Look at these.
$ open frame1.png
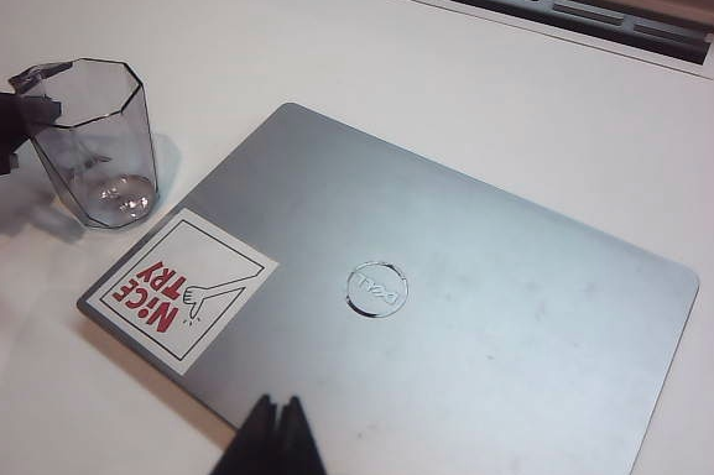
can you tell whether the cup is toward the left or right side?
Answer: left
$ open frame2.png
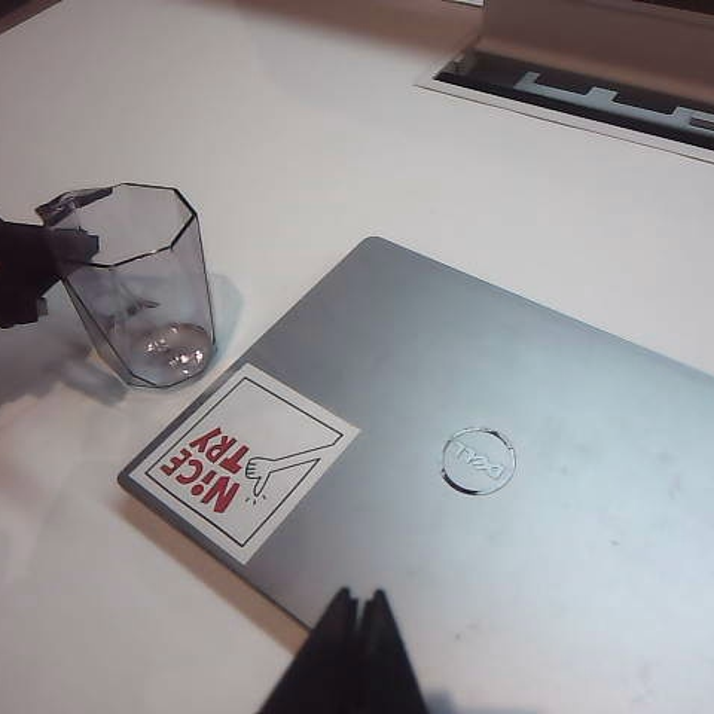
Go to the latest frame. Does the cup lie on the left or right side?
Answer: left
